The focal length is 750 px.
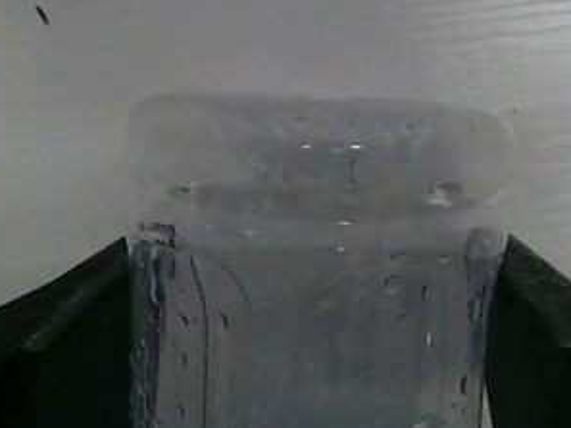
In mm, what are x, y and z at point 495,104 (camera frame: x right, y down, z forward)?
(43, -23, 151)

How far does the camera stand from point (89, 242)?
17.6 cm

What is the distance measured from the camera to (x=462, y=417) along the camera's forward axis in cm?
14.4

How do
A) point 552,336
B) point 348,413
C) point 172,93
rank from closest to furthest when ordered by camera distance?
point 552,336
point 348,413
point 172,93

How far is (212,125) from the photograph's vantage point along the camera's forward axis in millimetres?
159

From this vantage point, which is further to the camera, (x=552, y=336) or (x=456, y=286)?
(x=456, y=286)

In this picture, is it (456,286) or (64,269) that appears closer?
(456,286)

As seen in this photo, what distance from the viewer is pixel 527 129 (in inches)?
5.92

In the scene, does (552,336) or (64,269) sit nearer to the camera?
(552,336)

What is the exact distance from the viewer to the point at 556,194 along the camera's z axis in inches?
5.94

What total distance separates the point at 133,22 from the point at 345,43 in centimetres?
4.8

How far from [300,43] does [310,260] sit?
0.164ft

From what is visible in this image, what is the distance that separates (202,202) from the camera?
0.146 m

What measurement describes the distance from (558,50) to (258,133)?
0.063m

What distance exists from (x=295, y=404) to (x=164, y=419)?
24 mm

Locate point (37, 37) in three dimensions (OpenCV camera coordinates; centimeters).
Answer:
(-5.6, -4.0, 17.2)

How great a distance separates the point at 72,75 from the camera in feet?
0.563

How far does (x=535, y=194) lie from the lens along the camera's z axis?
15.2 centimetres

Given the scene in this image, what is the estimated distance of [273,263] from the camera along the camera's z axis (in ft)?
0.448

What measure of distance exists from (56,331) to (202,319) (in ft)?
0.147

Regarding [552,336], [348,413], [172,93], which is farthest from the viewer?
[172,93]

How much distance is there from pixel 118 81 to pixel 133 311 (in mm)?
63

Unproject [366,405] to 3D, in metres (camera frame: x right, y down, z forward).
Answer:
(0.015, 0.034, 0.137)
